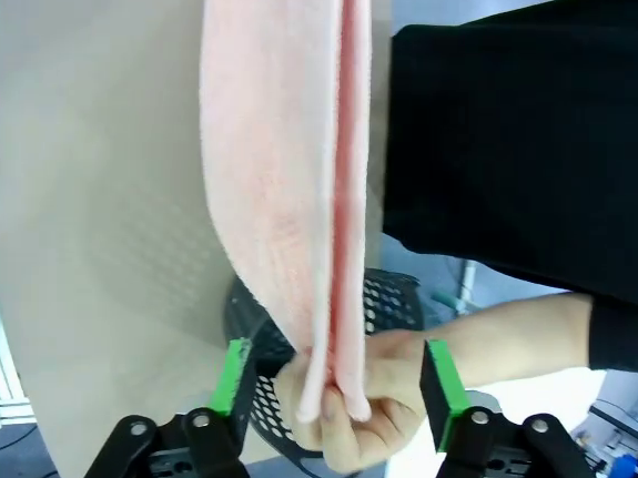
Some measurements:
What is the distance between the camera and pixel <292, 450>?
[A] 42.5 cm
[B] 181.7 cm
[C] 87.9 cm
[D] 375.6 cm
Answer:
A
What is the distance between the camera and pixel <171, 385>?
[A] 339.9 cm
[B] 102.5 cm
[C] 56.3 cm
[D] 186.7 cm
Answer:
C
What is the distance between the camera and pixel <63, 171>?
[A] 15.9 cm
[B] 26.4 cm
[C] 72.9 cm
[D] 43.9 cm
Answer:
D
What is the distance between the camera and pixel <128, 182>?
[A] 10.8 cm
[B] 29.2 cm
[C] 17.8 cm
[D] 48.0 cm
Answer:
D
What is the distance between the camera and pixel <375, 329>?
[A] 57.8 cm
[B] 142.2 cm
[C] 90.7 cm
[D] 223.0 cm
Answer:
A
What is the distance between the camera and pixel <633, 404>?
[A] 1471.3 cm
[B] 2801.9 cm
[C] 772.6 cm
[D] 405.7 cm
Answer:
D
